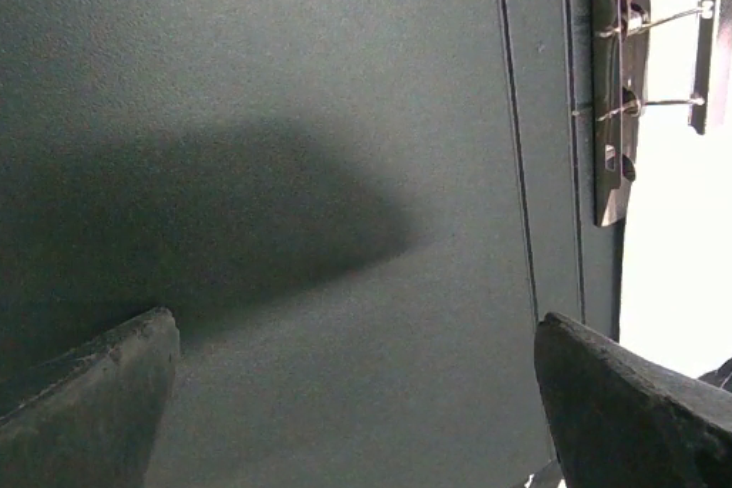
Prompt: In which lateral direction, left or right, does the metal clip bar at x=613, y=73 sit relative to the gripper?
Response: Right, judging by the image.

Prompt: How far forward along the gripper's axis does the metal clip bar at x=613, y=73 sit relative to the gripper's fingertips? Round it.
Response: Roughly 0.06 m.

